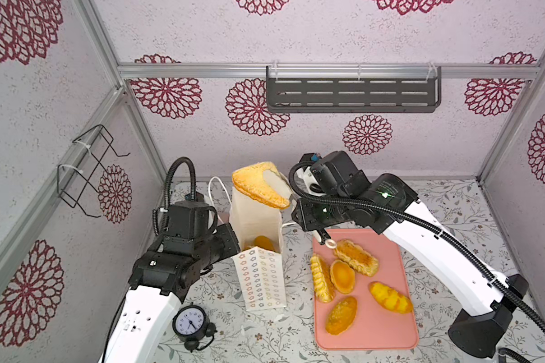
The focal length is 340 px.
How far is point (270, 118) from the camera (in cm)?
109.6
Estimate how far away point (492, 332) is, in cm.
45.6
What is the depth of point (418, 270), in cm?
100.1
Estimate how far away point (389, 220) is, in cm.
48.1
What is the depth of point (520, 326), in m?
0.89
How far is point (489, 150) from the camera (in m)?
1.20
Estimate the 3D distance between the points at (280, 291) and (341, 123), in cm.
58.8
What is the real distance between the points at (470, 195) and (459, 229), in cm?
17.3
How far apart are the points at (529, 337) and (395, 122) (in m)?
0.73
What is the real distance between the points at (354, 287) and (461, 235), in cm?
41.1
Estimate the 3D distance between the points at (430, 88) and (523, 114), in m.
0.34
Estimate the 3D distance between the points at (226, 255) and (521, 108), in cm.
97.9
